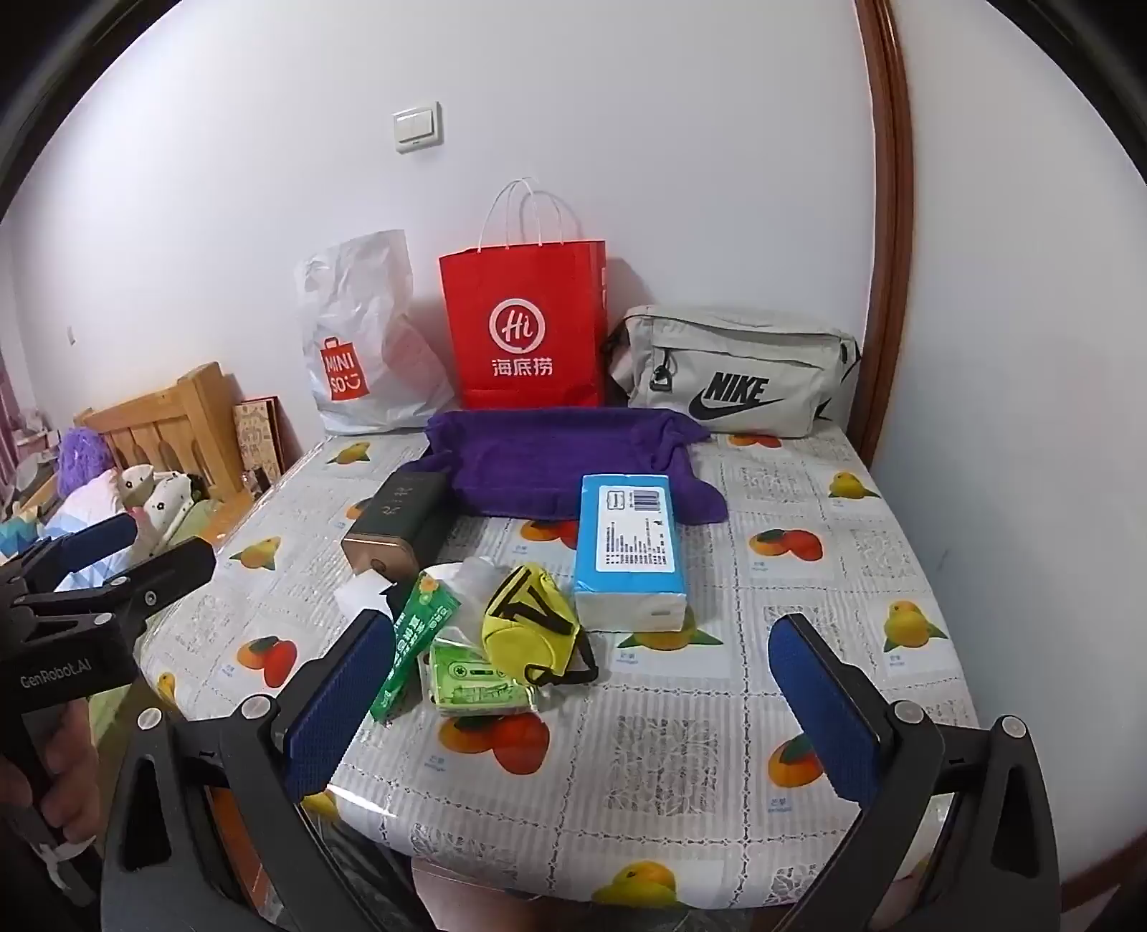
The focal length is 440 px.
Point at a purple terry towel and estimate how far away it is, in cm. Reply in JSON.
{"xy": [511, 464], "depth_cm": 58.6}
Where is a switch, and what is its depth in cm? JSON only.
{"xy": [420, 124], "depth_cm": 52.3}
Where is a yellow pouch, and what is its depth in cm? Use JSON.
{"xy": [531, 632], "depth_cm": 29.3}
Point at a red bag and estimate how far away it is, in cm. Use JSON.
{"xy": [523, 309], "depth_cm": 59.7}
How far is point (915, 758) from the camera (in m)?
0.049
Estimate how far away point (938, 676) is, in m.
0.275
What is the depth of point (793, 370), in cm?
58.0
